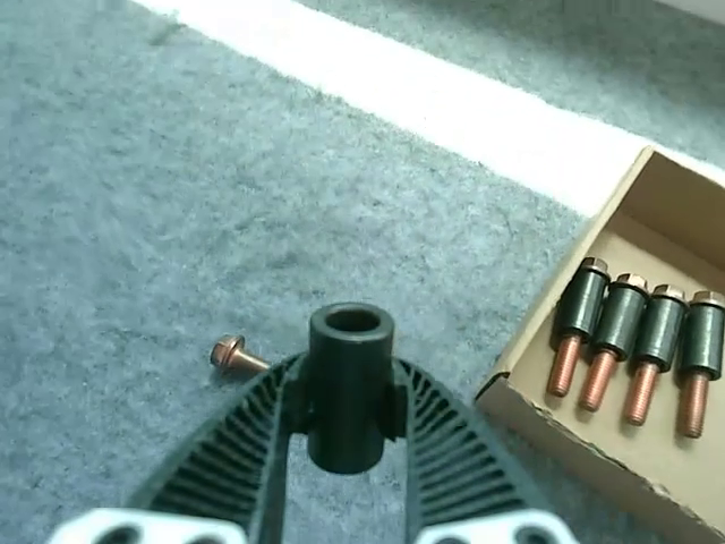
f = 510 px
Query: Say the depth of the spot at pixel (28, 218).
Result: 0.279 m.
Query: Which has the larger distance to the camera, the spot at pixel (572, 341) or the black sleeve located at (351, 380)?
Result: The spot at pixel (572, 341).
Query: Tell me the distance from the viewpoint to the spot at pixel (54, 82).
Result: 0.325 m.
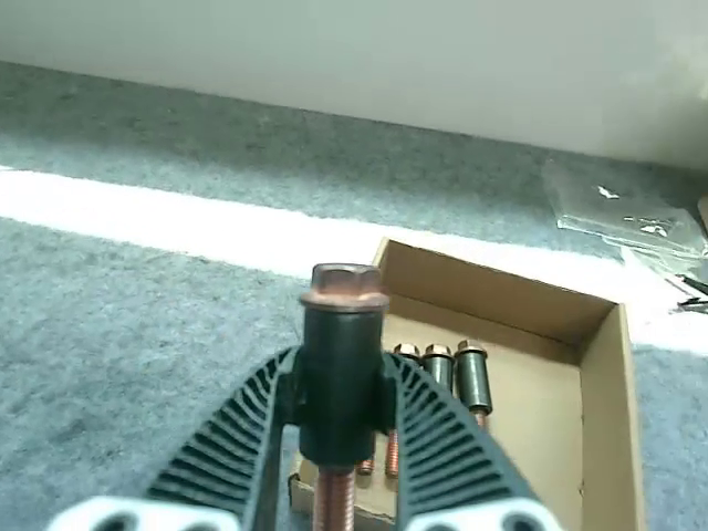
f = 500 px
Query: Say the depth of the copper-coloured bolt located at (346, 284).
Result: 0.115 m.
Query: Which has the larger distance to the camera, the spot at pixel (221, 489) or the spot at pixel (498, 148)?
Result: The spot at pixel (498, 148).
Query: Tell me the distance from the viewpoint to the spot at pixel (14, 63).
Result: 0.474 m.
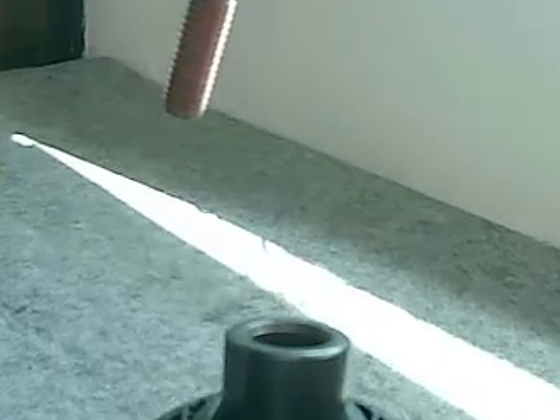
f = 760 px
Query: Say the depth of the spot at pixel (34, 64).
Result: 0.750 m.
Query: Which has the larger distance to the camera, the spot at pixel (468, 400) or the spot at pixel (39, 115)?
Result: The spot at pixel (39, 115).
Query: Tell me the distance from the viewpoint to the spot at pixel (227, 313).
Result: 0.389 m.
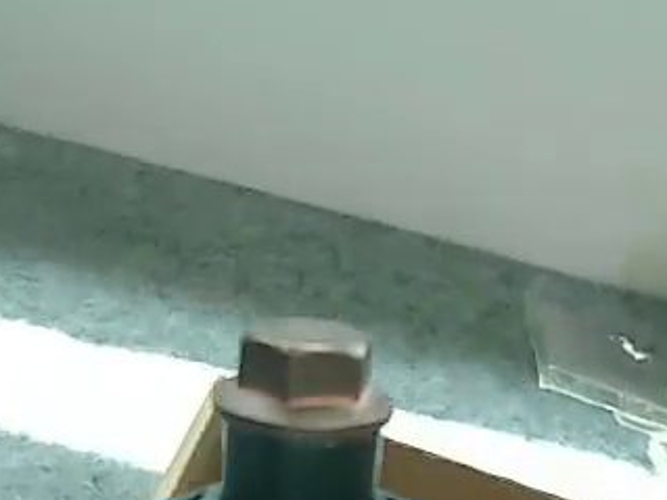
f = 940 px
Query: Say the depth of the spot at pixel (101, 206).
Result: 0.444 m.
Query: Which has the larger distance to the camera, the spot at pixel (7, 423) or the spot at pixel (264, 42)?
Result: The spot at pixel (264, 42).
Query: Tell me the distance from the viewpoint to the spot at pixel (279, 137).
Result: 0.480 m.
